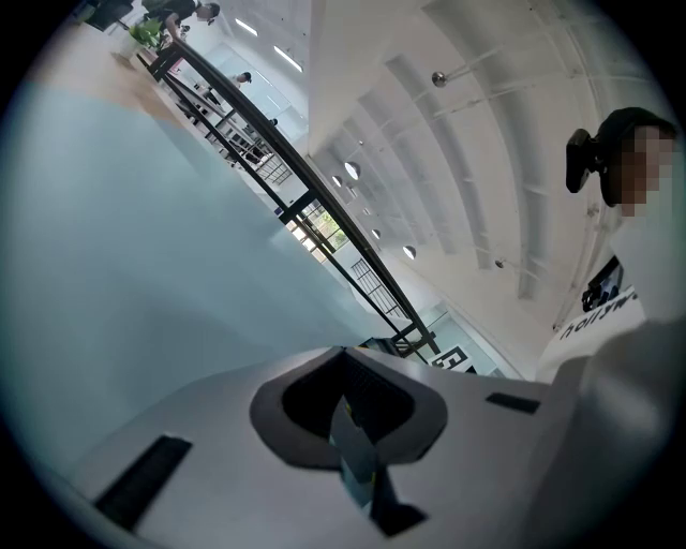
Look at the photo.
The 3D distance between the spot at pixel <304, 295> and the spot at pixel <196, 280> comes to 27.1 centimetres.
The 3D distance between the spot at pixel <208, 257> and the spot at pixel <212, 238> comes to 5.3 centimetres.
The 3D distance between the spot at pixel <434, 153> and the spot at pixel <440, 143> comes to 29.6 centimetres.
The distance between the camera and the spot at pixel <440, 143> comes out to 246.2 centimetres.
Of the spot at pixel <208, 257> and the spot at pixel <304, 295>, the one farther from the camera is the spot at pixel <304, 295>.
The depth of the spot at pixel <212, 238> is 23.2 centimetres.
